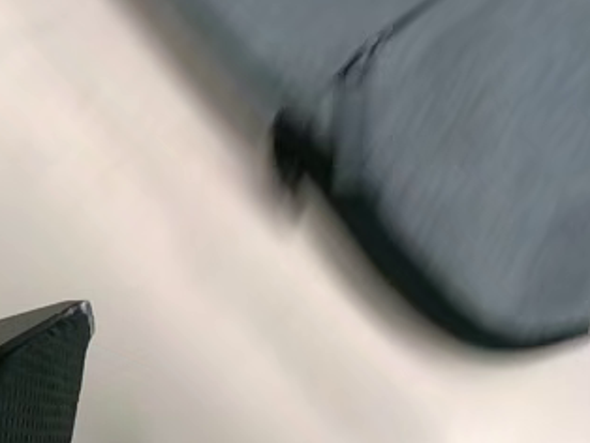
Depth reading at the spot at pixel (566, 168) (cm)?
19.5cm.
What's the camera's distance to the spot at pixel (508, 169) (cm)?
19.5cm or so.
Give the depth of the spot at pixel (166, 12) relative to the camera. Report lengths in cm.
Close to 22.7cm.
How far does the spot at pixel (294, 235) lie from the point of view of this shot (cm)?
It's about 19.8cm away.
